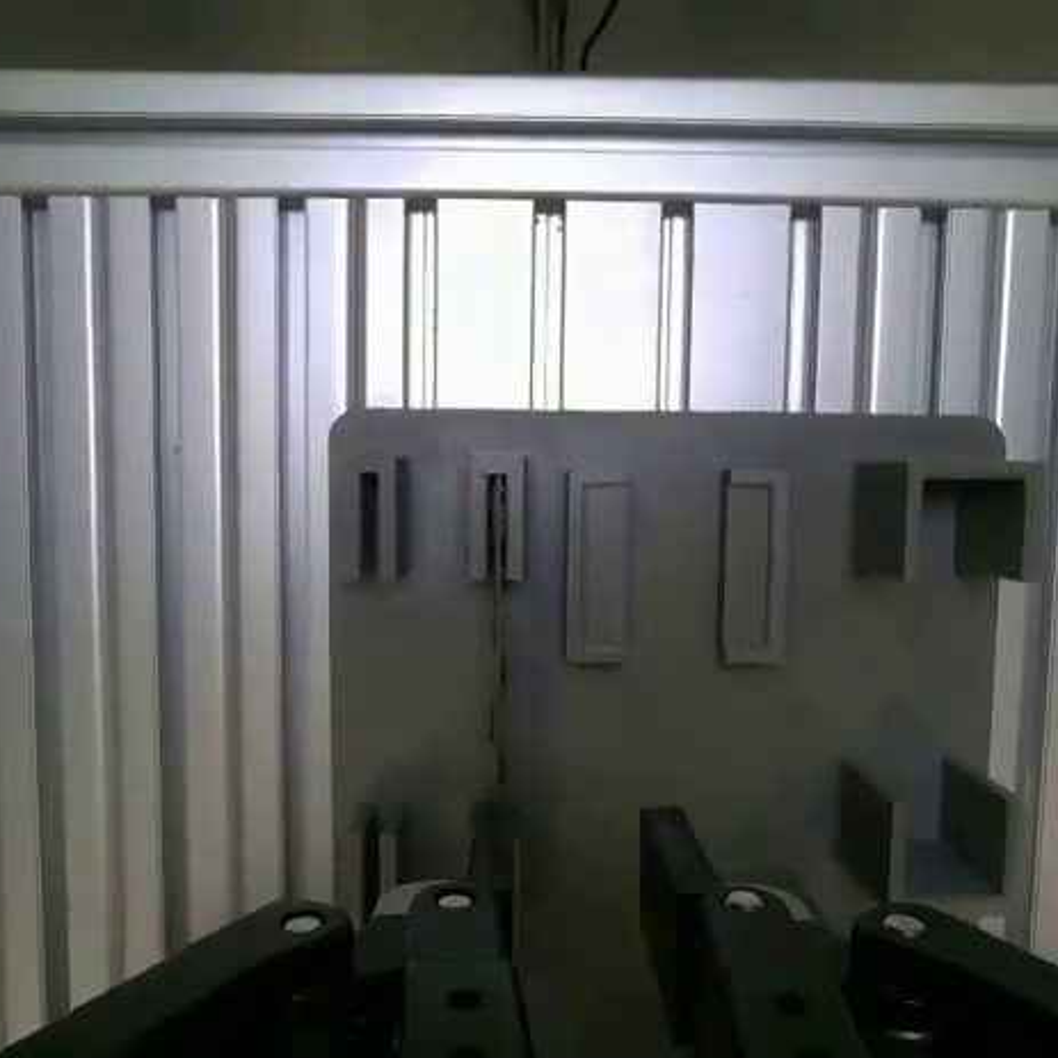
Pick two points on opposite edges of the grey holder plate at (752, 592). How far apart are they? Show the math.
Actual size: about 20.6 cm
Edge pixels: (334, 740), (988, 746)
Size in the image = sqrt((988 - 334)^2 + (746 - 740)^2) = 654 px
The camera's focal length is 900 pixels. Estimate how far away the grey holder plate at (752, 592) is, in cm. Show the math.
Distance from the camera = focal length * actual size / size in the image = 900 * 20.6 / 654 = 28.3 cm
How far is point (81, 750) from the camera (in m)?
0.288
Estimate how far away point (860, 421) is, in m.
0.274
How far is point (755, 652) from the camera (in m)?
0.269
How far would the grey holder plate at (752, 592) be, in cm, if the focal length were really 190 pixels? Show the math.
Distance from the camera = focal length * actual size / size in the image = 190 * 20.6 / 654 = 6.0 cm
